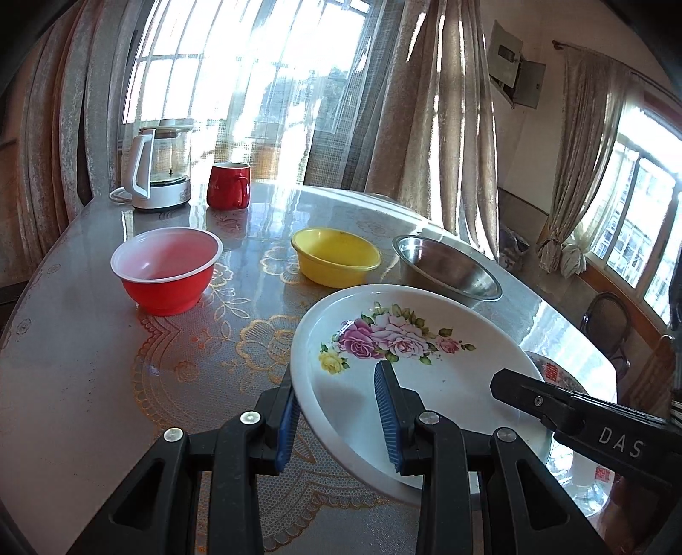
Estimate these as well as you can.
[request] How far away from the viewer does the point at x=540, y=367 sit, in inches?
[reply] 8.7in.
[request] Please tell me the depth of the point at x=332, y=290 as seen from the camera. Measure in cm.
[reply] 31.1cm.
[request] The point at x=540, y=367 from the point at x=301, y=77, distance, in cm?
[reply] 111.8cm.
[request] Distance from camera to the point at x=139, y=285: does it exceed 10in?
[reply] No.
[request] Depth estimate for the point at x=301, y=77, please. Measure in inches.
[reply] 28.8in.
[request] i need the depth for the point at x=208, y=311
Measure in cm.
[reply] 23.1cm.
